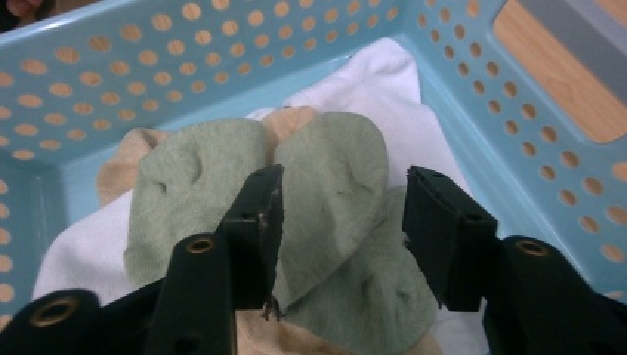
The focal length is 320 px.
the blue basket seen at [473, 96] depth:
193 mm
camera range to the spot at pixel [85, 55]:
150 mm
camera-to-spot at pixel [468, 144] distance:
196 mm
depth reading for the spot at pixel [135, 160]:
190 mm
lens-to-spot at pixel [71, 204] distance:
192 mm
the spot at pixel [441, 68] range from camera:
208 mm
measured depth of the spot at pixel [561, 59]:
140 mm
measured depth of the spot at pixel [116, 144]:
203 mm
